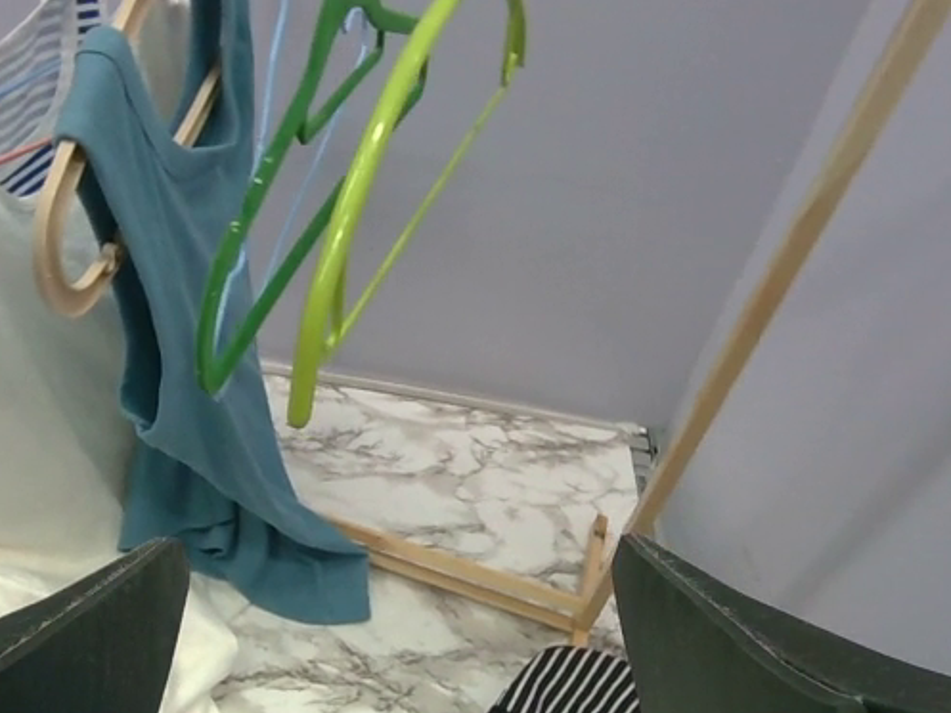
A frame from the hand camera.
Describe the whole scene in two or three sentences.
Clothes and empty hangers hang from above on the left, including a teal garment on a wooden hanger and green plastic hangers with nothing on them. A wooden frame stands over a white surface with a marble pattern, with plain grey walls behind and to the right. Two dark gripper fingers reach in from the bottom corners, and a black-and-white striped item lies between them.

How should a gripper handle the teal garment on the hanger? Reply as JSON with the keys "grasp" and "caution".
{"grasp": "Pinch the fabric near the shoulder and ease it off the end of the wooden hanger.", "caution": "Move slowly so the cloth does not snag on the hanger or pull the other hangers along."}

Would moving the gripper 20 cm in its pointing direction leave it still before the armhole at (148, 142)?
Yes

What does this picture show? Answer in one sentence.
It shows a gripper's view of a wooden clothes rack with garments and empty green hangers above a marble-patterned surface.

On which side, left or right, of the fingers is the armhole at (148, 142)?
I'd say left.

